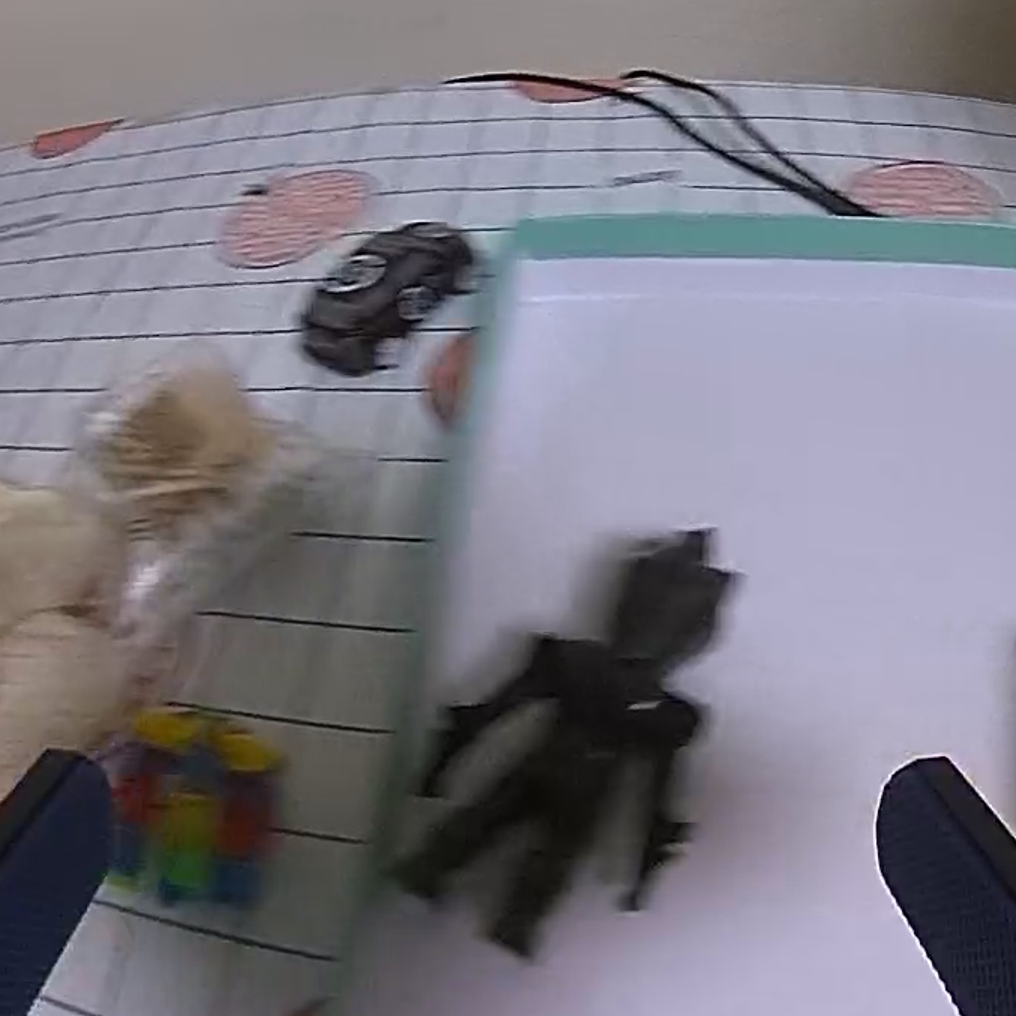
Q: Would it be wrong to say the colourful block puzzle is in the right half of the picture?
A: yes
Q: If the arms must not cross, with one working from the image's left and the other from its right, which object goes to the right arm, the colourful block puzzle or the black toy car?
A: the black toy car
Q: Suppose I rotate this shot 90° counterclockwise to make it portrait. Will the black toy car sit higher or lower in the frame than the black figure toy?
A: lower
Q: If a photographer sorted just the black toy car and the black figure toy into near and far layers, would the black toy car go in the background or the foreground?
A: the background
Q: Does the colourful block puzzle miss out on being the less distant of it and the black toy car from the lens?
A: no
